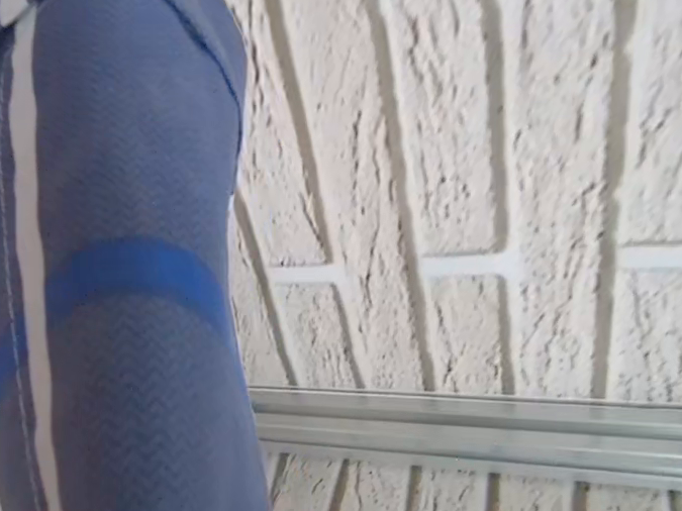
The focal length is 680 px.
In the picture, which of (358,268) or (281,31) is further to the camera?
(358,268)

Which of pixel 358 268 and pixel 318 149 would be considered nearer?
pixel 318 149

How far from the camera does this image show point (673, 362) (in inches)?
15.64

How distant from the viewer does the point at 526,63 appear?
31.6 centimetres

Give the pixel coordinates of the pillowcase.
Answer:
(135, 395)

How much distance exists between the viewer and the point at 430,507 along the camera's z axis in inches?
16.54

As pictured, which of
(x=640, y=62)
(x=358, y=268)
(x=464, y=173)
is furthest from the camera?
(x=358, y=268)

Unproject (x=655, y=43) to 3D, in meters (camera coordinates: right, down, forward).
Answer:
(0.116, -0.072, 0.304)

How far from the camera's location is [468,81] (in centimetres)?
32.4

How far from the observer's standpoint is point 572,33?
30.6cm

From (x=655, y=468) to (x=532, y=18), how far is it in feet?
0.80

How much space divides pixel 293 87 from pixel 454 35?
74 mm

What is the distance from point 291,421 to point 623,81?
26.6 centimetres

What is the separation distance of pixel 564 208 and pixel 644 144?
4.0 centimetres

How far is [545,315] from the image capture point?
0.39 m

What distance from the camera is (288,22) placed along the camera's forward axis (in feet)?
1.05

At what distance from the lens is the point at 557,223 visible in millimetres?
358

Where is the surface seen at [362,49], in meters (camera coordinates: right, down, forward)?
(0.006, -0.082, 0.323)
